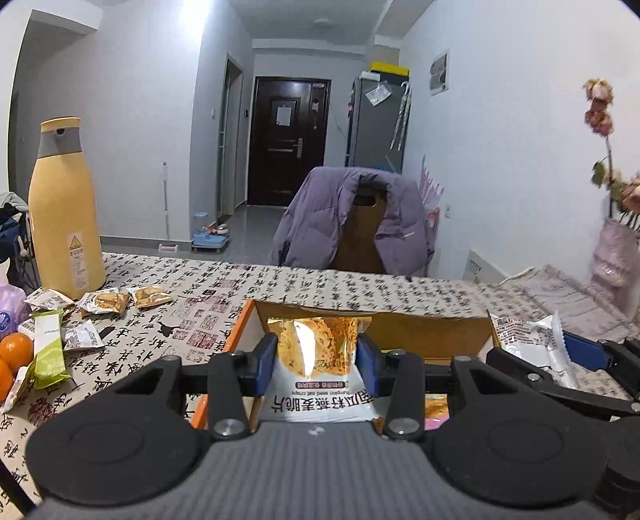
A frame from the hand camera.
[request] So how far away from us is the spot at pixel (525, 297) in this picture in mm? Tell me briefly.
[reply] Depth: 573 mm.
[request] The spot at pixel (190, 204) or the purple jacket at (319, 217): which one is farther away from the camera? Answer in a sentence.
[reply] The spot at pixel (190, 204) is farther.
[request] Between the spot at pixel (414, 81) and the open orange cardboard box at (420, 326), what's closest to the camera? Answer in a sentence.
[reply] The open orange cardboard box at (420, 326) is closest.
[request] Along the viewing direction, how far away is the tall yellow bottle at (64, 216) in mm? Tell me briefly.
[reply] About 346 mm from the camera.
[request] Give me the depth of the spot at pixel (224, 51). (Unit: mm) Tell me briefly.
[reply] Maybe 2545 mm.
